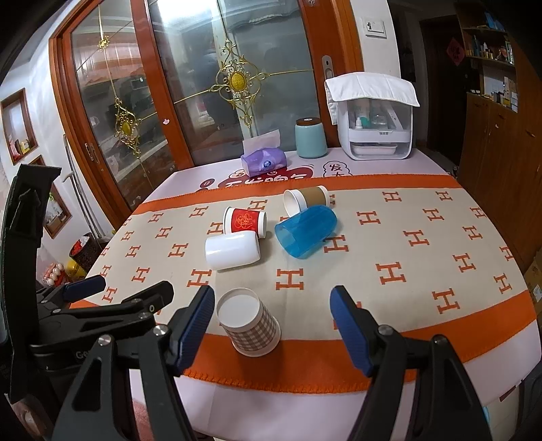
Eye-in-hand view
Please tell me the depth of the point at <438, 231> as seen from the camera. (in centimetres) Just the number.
33.5
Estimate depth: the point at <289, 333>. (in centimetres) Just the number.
26.8
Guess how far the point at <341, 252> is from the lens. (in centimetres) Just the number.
35.9
